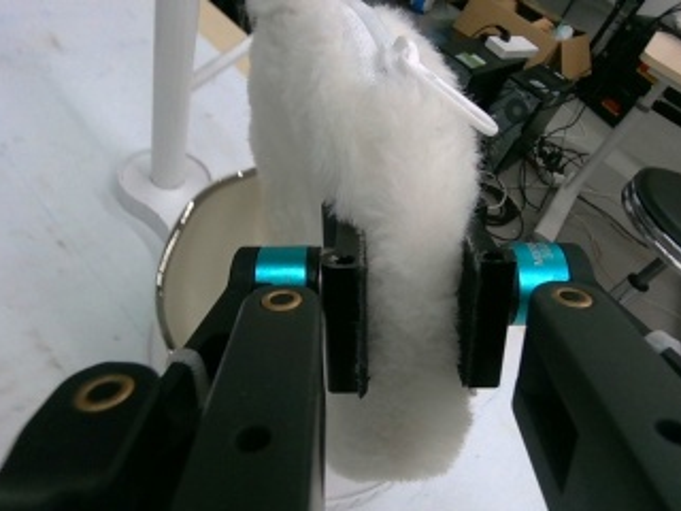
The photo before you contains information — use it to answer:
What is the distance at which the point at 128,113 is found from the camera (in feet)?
1.165

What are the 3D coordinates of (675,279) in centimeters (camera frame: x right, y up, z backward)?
(123.3, -9.0, -163.1)

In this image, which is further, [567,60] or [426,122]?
[567,60]

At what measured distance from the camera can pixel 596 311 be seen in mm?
69

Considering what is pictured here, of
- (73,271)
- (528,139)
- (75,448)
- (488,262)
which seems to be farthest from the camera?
(528,139)

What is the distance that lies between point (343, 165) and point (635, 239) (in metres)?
1.980

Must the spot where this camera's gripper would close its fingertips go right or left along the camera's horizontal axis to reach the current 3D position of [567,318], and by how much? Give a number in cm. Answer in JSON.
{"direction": "right", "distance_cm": 2.0}

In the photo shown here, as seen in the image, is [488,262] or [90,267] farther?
[90,267]

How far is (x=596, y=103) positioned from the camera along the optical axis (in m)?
2.451

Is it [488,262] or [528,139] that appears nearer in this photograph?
[488,262]

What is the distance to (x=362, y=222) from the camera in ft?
0.327

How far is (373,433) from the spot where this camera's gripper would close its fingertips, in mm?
38

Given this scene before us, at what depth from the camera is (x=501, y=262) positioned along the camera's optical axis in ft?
0.280

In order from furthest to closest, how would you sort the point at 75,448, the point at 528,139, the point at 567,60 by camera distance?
the point at 567,60 > the point at 528,139 > the point at 75,448

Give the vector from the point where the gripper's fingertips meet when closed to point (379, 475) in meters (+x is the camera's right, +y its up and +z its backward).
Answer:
(-0.004, -0.053, -0.012)

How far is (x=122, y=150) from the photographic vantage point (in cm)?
32.9

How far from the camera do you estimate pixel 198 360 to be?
0.235 feet

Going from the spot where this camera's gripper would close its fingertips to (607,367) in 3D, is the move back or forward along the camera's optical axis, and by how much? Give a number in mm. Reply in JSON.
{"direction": "back", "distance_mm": 54}

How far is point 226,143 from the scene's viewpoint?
36.6 cm

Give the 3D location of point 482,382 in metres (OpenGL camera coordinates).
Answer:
(0.030, -0.027, -0.096)

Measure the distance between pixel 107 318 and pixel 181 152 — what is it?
0.352 feet

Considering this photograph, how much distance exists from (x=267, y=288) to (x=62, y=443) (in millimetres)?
36

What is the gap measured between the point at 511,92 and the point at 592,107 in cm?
123.4

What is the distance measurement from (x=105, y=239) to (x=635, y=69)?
2749mm

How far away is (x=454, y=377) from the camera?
0.105 m

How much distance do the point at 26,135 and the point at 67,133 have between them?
23mm

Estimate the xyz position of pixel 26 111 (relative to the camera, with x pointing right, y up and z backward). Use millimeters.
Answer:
(-215, 99, -326)
